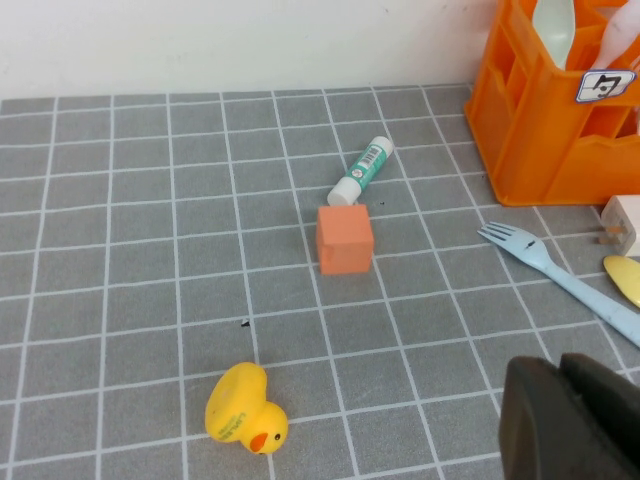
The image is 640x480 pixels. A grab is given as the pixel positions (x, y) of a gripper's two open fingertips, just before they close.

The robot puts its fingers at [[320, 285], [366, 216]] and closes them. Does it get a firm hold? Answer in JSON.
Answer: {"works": true}

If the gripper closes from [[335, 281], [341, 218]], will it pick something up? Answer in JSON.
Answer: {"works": true}

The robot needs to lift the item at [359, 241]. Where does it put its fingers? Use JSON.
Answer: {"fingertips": [[304, 250], [379, 246]]}

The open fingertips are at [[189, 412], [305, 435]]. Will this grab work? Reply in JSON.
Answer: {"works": true}

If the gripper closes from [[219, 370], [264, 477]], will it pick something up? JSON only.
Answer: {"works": true}

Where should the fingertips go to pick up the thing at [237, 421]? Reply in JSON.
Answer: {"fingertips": [[188, 422], [302, 408]]}

